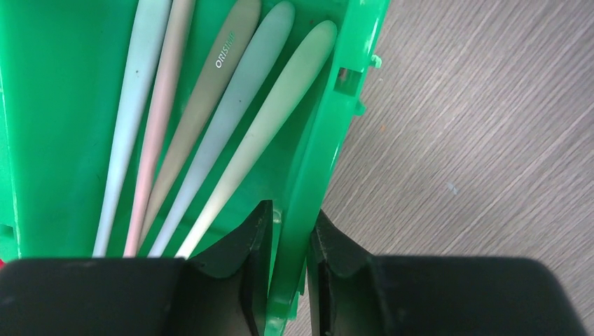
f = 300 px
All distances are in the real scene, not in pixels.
The estimated distance from point (267, 93) to point (104, 19) is 0.088 meters.
Point (408, 116) lies at a distance from point (549, 262) of about 0.126 meters.
Point (475, 168) sits 0.166 meters from the camera.
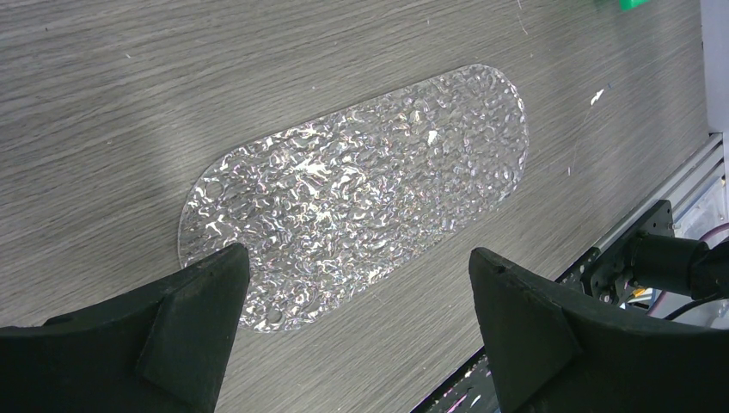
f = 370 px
The estimated distance from point (591, 317) to point (239, 59) is 0.202 meters.
Point (303, 368) lies at a distance from point (670, 31) of about 0.580 meters.
Point (303, 368) sits 0.240 meters from the camera.
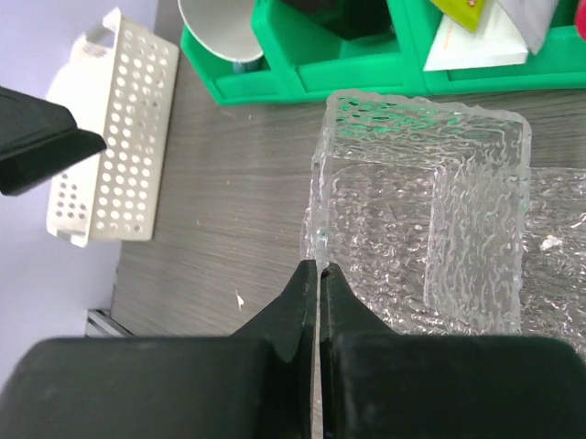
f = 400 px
The estimated distance from point (98, 273) to point (61, 196) is 0.145 meters.
Point (108, 192) lies at a distance from point (574, 241) of about 0.496 meters.
Point (108, 192) sits 0.513 meters from the camera.
